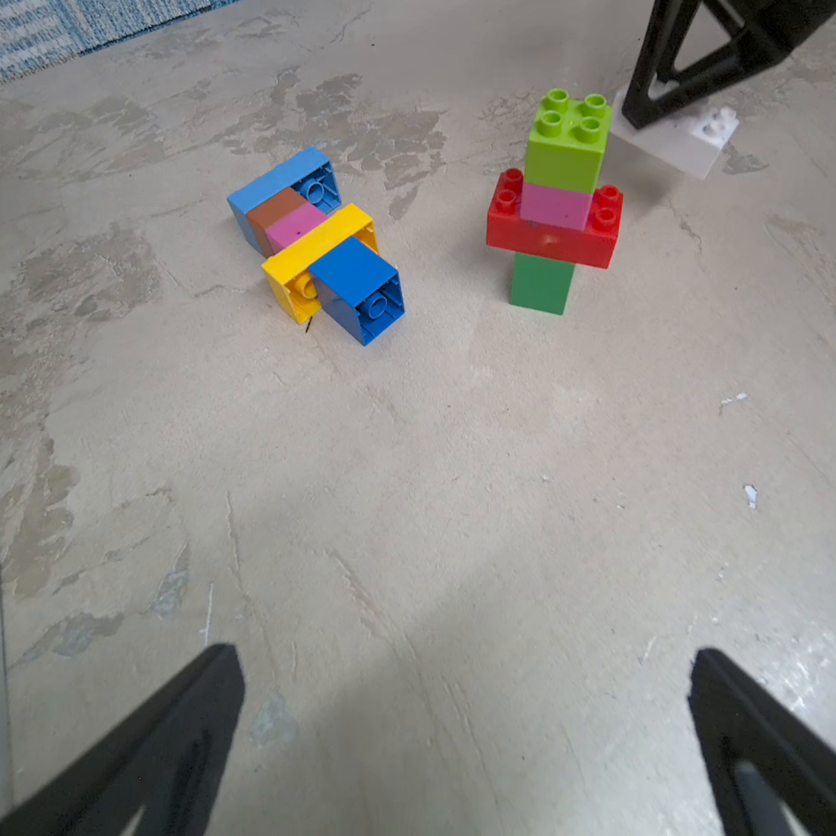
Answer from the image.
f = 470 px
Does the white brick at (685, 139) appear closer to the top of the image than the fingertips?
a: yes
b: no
a
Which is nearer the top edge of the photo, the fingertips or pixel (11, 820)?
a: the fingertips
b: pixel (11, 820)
a
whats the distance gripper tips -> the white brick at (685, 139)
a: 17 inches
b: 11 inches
b
